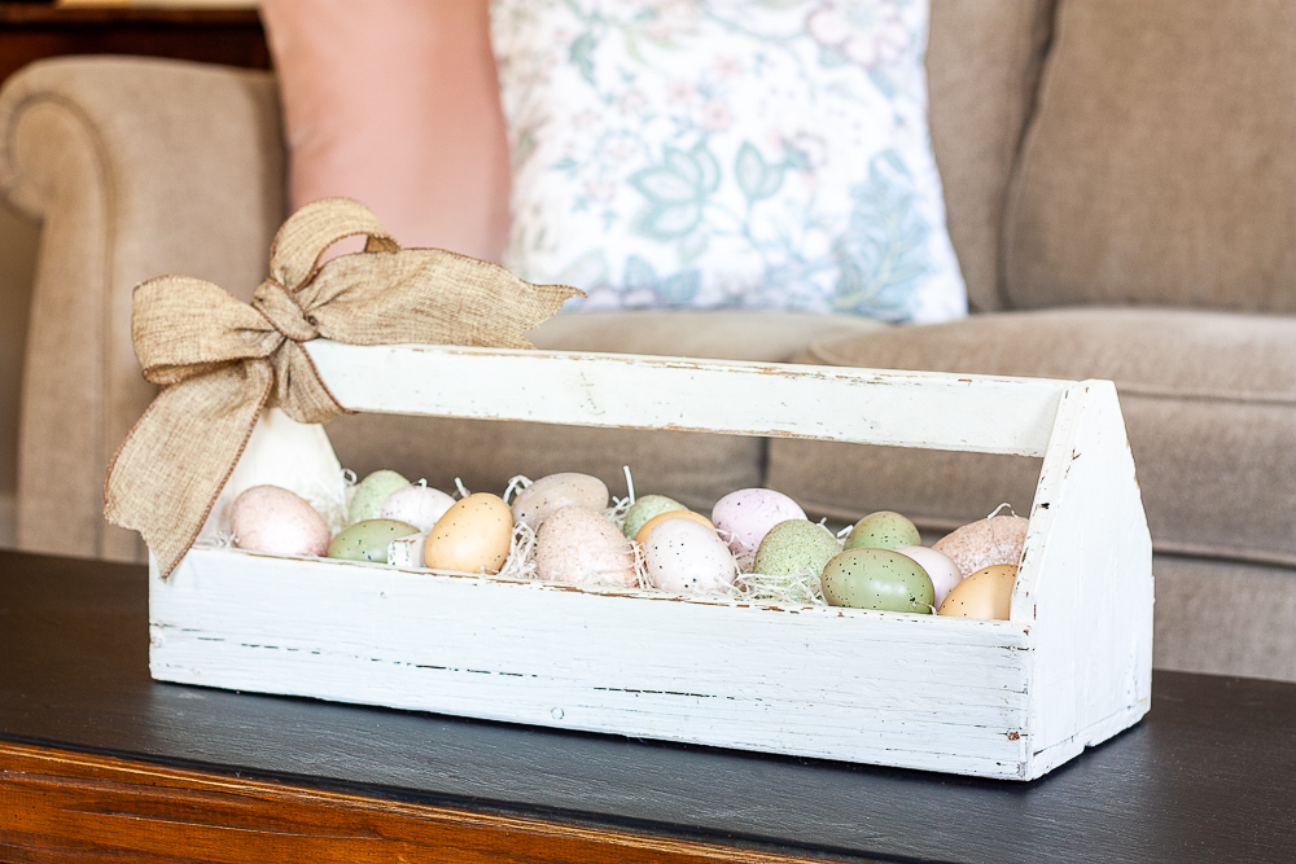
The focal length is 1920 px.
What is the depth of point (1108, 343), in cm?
144.8
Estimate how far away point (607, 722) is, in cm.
91.1
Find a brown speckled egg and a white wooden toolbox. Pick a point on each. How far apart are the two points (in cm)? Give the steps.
Brown speckled egg: at (583, 549), depth ≈ 95.8 cm
White wooden toolbox: at (717, 643), depth ≈ 89.3 cm
Difference across the image ≈ 7.5 cm
Depth difference = 95.8 − 89.3 = 6.5 cm
Distance = √(difference across the image² + depth difference²) = √(7.5² + 6.5²) = 9.9 cm
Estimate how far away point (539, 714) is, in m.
0.919
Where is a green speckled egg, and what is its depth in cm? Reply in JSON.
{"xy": [878, 582], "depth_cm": 91.6}
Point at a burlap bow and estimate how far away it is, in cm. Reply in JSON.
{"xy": [275, 362], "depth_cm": 101.1}
